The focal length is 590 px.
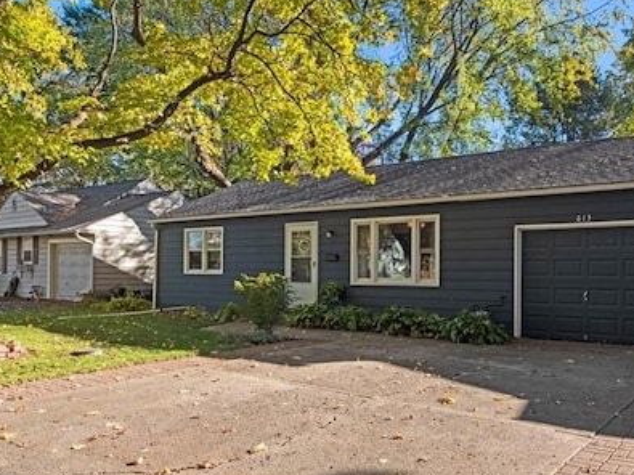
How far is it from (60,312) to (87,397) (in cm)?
1141

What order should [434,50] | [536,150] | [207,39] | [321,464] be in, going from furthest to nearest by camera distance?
[434,50]
[536,150]
[207,39]
[321,464]

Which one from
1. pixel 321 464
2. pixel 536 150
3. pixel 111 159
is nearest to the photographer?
pixel 321 464

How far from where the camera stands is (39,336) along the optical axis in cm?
1124

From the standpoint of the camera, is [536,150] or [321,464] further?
[536,150]

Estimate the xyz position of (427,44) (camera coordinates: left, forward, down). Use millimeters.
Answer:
(-3673, 19734, -6403)

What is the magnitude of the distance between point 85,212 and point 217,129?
12.1 metres

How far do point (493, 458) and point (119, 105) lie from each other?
796cm

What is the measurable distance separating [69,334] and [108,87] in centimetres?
1473

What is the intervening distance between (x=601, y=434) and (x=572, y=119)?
103ft

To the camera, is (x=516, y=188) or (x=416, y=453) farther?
(x=516, y=188)

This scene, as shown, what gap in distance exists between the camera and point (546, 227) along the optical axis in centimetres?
1068

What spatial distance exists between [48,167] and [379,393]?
250 inches

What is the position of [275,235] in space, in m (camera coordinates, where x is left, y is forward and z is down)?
(1.05, 14.94, -0.06)

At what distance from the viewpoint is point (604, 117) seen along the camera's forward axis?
3218 cm

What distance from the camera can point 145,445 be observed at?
4737 mm

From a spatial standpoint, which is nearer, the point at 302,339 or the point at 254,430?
the point at 254,430

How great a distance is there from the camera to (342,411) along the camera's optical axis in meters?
5.73

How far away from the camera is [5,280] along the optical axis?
23836mm

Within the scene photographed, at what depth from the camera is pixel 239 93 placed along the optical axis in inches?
412

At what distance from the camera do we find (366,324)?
12.2 metres

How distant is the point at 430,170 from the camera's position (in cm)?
1394

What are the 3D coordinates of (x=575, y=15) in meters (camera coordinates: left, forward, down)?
(-8.46, 19.45, -7.27)
